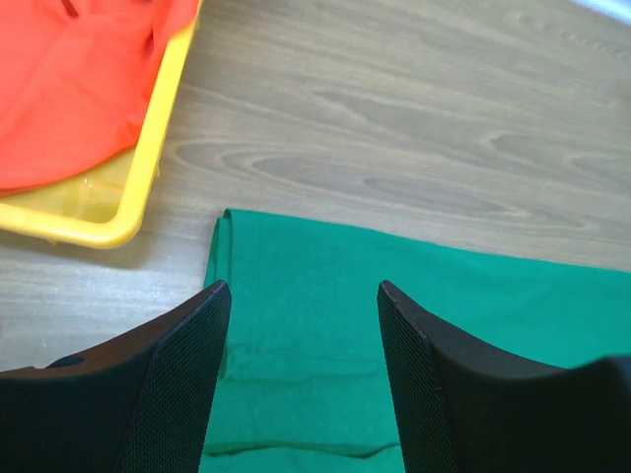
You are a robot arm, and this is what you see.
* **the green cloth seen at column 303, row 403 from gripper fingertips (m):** 0.155
